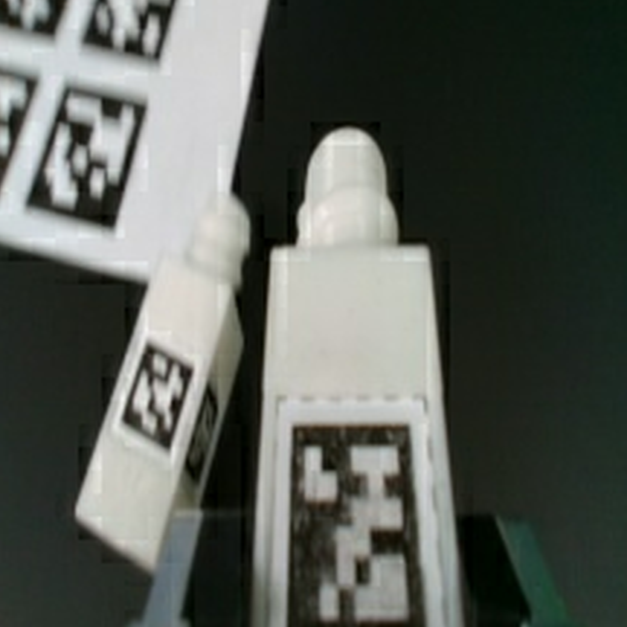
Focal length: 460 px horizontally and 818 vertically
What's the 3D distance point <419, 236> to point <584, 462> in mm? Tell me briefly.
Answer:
Roughly 85 mm in a straight line.
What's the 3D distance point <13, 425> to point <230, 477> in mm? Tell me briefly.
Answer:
Roughly 92 mm in a straight line.
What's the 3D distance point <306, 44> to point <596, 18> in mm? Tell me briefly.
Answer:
Roughly 158 mm in a straight line.
